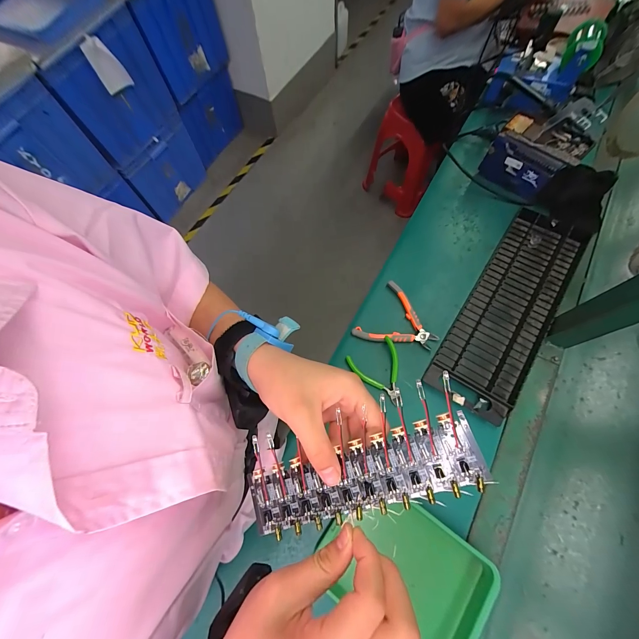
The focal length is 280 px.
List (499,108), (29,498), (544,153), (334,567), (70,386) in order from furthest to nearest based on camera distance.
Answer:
(499,108) > (544,153) > (334,567) > (70,386) > (29,498)

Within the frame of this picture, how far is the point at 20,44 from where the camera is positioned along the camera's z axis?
968 millimetres

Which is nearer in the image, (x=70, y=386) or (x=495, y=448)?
(x=70, y=386)

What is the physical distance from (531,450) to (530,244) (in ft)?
1.291

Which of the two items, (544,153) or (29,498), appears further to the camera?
(544,153)

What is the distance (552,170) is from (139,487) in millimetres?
784

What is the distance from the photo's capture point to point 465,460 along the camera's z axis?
0.584 ft

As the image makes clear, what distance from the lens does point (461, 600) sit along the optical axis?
38.8 centimetres

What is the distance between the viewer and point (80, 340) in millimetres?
157

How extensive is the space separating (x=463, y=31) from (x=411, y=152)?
0.604 meters

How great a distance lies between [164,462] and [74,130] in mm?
1522

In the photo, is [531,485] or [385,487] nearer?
[385,487]

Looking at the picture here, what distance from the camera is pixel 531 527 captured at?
0.424 meters

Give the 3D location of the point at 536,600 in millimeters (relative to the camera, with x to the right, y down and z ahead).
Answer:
(304, 394, 398)

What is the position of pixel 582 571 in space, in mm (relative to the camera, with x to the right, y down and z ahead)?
(372, 357, 402)

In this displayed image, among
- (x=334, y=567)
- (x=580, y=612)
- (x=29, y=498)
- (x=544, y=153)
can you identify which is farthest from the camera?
(x=544, y=153)

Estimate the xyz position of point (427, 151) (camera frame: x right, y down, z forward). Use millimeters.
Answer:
(508, -796, 1340)

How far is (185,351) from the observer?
0.260 metres

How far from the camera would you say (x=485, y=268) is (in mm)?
554

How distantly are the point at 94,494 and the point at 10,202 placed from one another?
0.156 metres

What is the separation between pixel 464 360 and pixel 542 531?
0.874ft

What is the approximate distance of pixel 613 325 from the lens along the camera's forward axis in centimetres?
39.4

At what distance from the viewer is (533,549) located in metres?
0.416
